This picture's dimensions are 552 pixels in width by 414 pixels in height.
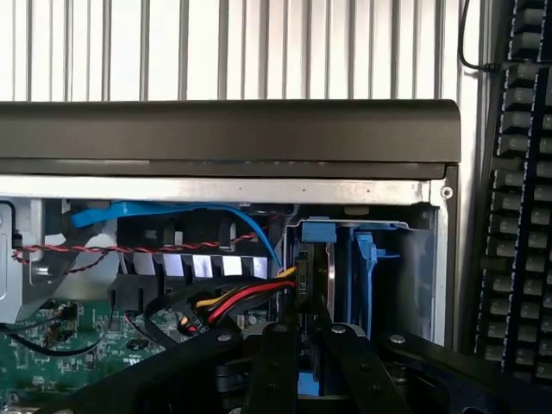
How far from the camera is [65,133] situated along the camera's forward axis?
0.156 meters

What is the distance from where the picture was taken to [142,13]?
333mm

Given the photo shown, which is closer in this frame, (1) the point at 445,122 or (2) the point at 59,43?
(1) the point at 445,122

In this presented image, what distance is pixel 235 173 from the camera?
150 mm

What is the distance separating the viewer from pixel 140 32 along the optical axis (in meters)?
0.333

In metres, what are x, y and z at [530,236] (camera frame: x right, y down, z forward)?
(0.202, 0.021, 0.266)

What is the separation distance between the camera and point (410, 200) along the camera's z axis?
0.145m

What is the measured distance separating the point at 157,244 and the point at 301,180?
12.2 centimetres

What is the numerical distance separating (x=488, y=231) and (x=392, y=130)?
19.5cm

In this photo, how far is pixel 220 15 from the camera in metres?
0.328

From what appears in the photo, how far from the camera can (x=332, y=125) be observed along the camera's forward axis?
14.6 centimetres

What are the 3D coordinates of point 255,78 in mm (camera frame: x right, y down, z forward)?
(-19, -128, 326)

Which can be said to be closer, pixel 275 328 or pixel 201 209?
pixel 275 328

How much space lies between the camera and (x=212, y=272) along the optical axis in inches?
8.92

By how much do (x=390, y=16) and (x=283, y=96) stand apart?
0.124 m

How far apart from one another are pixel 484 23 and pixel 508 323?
0.869ft

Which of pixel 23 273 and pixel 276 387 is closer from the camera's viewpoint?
pixel 276 387
